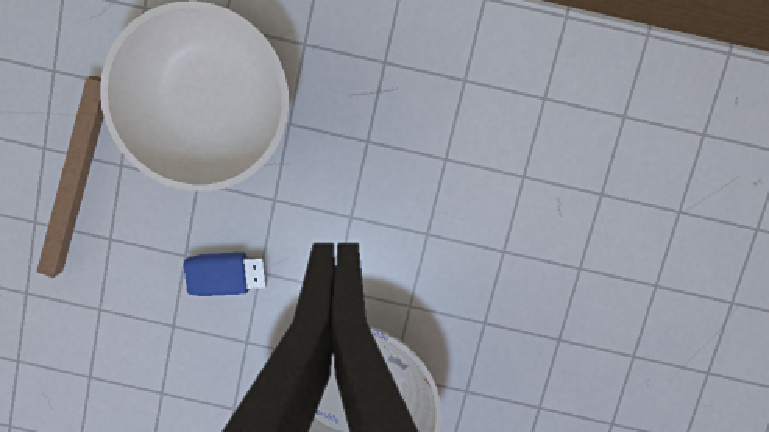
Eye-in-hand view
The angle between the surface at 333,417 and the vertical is 90°.
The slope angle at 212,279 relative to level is 0°.
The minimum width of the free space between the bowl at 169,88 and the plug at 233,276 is 1.5 in.
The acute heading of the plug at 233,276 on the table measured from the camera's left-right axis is 4°.
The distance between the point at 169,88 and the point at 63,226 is 3.2 in.
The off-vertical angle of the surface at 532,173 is 90°.
